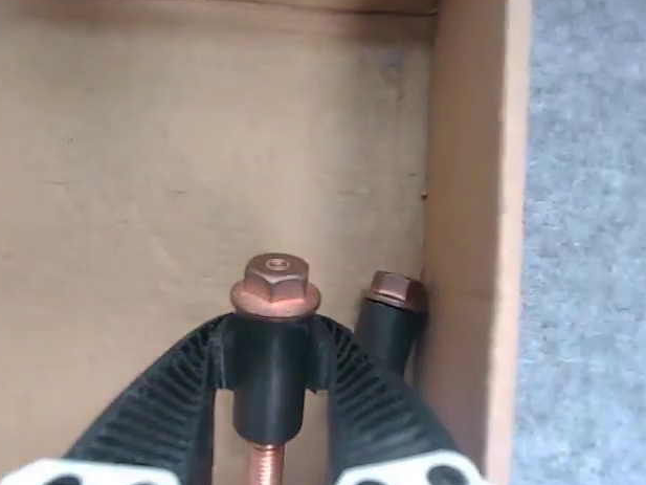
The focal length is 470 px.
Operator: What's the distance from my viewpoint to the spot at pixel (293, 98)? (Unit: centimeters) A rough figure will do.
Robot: Depth: 17 cm.
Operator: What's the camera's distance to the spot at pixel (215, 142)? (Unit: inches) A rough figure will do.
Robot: About 7 in.
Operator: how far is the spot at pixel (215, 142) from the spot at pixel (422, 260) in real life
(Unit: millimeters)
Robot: Straight line: 84 mm.
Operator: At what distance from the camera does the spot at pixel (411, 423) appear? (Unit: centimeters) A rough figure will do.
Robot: Roughly 9 cm from the viewpoint.
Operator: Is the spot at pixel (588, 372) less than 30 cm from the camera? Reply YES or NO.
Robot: YES
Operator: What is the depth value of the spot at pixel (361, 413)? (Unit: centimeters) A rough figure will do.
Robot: The depth is 9 cm.
